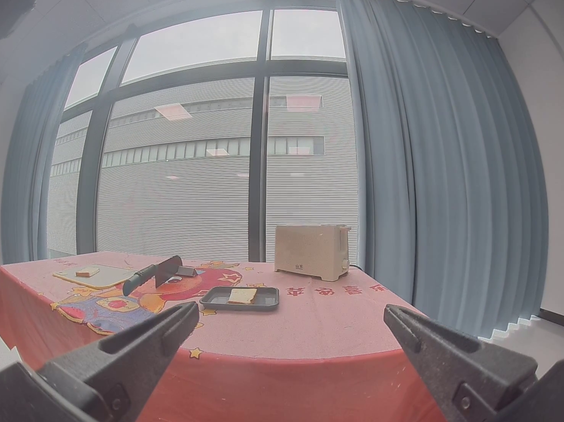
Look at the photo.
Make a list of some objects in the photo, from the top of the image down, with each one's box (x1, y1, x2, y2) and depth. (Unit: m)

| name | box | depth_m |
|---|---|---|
| black tray | [200, 286, 279, 311] | 0.397 |
| bread slice | [228, 288, 257, 305] | 0.393 |

